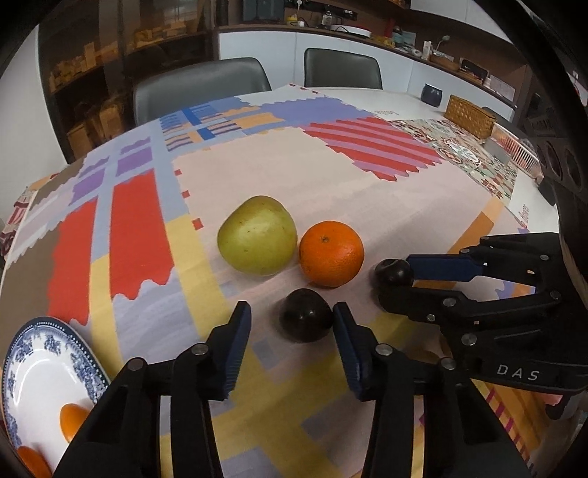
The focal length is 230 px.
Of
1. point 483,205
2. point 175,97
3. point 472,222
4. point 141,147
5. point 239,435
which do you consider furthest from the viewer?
point 175,97

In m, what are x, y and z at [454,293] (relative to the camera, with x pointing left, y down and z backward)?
(-0.084, 0.022, -0.093)

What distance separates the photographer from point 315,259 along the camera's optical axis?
0.13 m

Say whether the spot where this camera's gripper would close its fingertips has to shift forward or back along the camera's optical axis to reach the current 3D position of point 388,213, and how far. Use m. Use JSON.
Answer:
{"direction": "forward", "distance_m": 0.067}

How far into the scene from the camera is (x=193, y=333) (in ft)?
0.41

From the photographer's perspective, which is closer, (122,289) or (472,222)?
(122,289)

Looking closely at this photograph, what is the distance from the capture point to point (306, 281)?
15.0cm

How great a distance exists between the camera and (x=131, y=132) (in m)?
0.34

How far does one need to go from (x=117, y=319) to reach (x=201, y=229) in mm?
101

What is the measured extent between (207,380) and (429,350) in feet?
0.44

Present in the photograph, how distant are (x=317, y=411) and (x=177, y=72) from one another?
0.68 m

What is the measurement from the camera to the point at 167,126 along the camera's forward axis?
0.34 metres

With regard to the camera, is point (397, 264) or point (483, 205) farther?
point (483, 205)

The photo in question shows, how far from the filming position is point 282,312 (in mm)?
117

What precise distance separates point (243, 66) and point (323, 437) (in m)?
0.72

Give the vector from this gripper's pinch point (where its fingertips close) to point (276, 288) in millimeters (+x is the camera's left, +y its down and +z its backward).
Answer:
(9, -10, -16)

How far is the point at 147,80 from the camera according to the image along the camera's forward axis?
13.79 inches

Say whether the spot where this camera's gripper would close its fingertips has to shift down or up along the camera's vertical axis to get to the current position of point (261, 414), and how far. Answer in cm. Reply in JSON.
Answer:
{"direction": "down", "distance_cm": 5.3}

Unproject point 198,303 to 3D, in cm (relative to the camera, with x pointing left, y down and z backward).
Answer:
(6.1, 3.5, -13.6)

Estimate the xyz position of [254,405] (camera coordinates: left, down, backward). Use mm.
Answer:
(20, 84, -100)

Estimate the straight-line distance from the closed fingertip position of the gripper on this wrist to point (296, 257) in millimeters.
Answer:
43

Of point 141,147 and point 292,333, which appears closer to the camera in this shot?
point 292,333

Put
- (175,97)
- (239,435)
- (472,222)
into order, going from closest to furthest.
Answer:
1. (239,435)
2. (472,222)
3. (175,97)

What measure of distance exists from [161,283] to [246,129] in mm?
265

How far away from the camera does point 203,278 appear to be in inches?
5.82

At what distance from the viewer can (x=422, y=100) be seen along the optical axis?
0.67 metres

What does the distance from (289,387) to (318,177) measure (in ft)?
0.64
